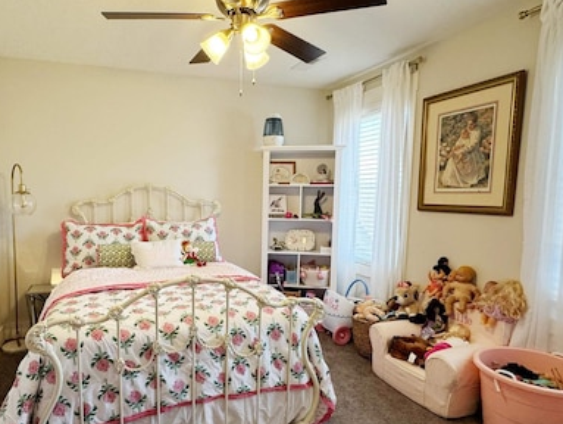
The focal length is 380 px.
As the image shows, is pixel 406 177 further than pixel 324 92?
No

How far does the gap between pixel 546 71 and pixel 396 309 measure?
182 centimetres

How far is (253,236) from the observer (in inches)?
162

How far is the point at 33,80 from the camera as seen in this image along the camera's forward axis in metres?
3.11

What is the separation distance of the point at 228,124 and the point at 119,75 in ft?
3.69

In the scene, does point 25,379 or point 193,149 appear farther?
point 193,149

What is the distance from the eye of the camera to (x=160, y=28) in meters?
2.64

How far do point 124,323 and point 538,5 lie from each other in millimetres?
2898

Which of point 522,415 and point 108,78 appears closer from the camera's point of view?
point 522,415

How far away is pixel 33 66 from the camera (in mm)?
3117

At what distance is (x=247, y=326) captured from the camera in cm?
189

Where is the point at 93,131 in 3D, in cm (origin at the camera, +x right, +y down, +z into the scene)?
(-174, -73, 334)

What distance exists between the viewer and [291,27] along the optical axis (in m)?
2.83

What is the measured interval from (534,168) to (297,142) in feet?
7.72

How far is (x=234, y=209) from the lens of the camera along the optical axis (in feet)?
13.2

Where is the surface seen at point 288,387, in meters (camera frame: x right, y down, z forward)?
(0.03, 0.93, 1.98)

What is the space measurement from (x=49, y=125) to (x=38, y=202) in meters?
0.69

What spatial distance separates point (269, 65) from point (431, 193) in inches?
69.4

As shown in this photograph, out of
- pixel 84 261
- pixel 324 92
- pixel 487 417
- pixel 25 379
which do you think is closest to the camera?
pixel 25 379

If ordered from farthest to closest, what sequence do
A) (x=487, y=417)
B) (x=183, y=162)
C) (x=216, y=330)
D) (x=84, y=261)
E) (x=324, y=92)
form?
(x=324, y=92) > (x=183, y=162) > (x=84, y=261) > (x=487, y=417) > (x=216, y=330)

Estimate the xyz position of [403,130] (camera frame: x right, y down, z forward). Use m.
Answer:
(0.95, -0.65, 3.38)

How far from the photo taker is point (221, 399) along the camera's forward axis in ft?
6.01

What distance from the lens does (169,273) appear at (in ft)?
9.17
